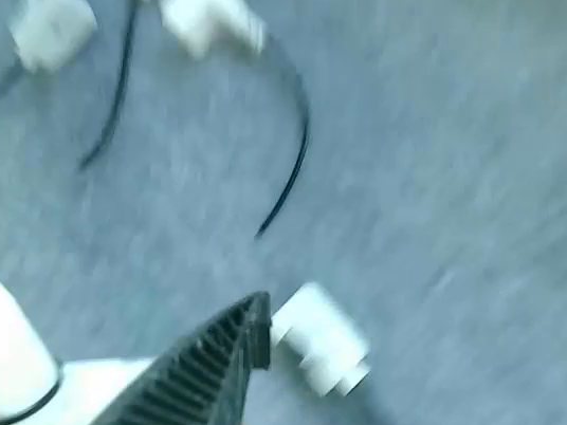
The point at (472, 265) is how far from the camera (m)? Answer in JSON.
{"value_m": 0.236}

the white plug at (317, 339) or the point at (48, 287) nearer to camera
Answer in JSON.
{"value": "white plug at (317, 339)"}

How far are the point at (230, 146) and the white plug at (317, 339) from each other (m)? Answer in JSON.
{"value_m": 0.121}

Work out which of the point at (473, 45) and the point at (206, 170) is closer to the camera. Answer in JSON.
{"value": "point at (473, 45)"}

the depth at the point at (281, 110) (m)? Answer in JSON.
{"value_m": 0.272}

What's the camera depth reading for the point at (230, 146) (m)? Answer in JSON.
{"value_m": 0.280}

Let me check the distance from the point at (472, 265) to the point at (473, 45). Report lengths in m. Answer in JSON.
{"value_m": 0.114}

